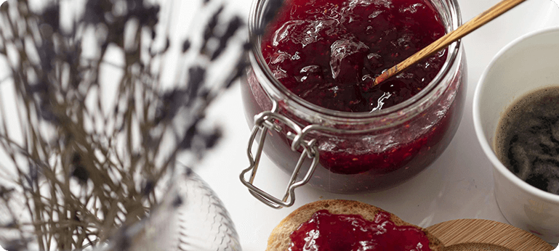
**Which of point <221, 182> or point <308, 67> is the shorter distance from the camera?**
Point <308, 67>.

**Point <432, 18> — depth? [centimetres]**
Approximately 41.2 centimetres.

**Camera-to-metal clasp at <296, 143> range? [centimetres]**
Approximately 37.2 centimetres.

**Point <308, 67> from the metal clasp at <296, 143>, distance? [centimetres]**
Approximately 4.4 centimetres.

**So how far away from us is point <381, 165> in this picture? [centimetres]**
Approximately 39.9 centimetres.

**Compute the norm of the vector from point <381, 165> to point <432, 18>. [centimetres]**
Approximately 7.6 centimetres.

